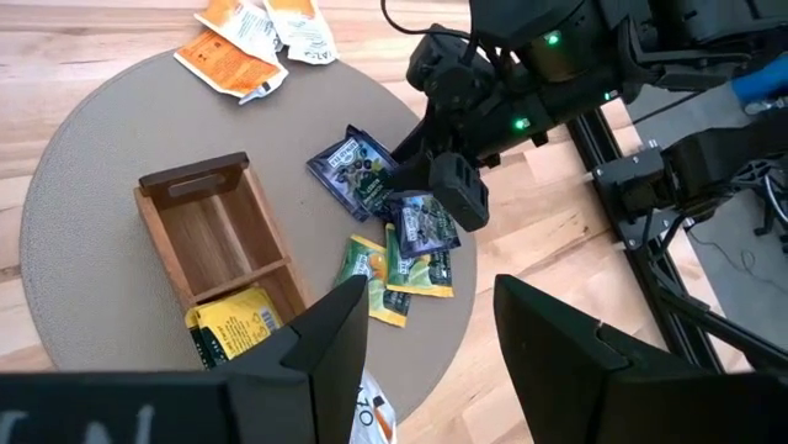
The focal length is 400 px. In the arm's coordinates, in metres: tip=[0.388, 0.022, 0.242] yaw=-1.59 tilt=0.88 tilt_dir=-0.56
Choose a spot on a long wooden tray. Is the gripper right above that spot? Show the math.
Long wooden tray: at (222, 234)
Going straight down, the gripper lands at: (245, 351)
Gap right in the picture ≈ -0.031 m
Gap up in the picture ≈ 0.085 m
Picture right, in the arm's axes = (cos(yaw), sin(yaw)) = (cos(-1.59), sin(-1.59)) = (-0.019, -1.000)
Picture up, in the arm's axes = (-sin(yaw), cos(yaw)) = (1.000, -0.019)
Move = gap right × picture right + gap up × picture up = -0.031 × (-0.019, -1.000) + 0.085 × (1.000, -0.019) = (0.086, 0.029) m
Target = tip + move = (0.388, 0.022) + (0.086, 0.029) = (0.474, 0.051) m
Length of the move = √(0.086² + 0.029²) = 0.091 m
Lined up (within 0.02 m)? 0.091 ≥ 0.02, so no
